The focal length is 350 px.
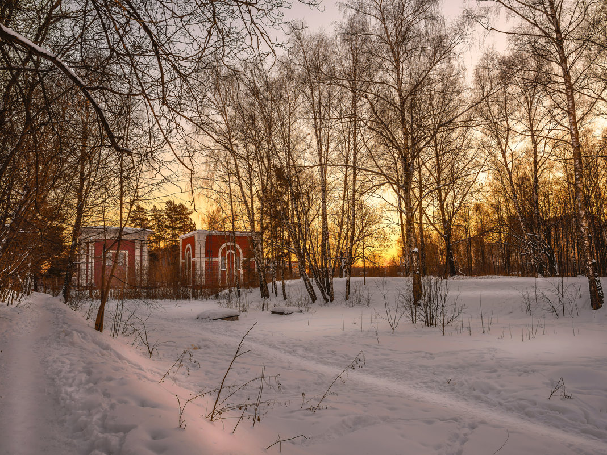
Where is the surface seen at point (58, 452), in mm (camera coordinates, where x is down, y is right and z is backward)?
(1368, -1487, -2193)

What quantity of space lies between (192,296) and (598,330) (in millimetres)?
18199

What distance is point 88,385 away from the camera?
320cm

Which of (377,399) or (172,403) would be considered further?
(377,399)

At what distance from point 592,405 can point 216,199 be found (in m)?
15.6

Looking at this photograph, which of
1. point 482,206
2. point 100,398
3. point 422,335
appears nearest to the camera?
point 100,398

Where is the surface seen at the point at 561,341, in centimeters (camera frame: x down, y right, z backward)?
(203, 460, -604)

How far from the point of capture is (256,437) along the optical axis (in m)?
2.91

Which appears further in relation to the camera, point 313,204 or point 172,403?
point 313,204

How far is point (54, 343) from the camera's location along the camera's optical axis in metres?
4.67

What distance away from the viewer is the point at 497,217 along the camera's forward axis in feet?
75.7

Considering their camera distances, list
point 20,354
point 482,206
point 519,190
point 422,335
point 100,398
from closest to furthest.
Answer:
1. point 100,398
2. point 20,354
3. point 422,335
4. point 519,190
5. point 482,206

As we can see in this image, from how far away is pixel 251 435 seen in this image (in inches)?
114

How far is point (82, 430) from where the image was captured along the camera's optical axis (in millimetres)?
2480

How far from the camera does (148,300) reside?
18.1 m

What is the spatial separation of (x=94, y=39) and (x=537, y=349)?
7276 mm

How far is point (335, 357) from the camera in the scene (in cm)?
627

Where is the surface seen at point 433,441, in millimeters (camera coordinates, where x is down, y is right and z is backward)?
(1847, 1127, -2971)

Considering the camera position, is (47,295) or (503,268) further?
(503,268)

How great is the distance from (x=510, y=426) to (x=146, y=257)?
25.1 metres

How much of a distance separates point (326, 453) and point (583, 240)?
8.59m

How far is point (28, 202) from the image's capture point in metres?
5.97

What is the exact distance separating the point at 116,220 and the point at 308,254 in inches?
306
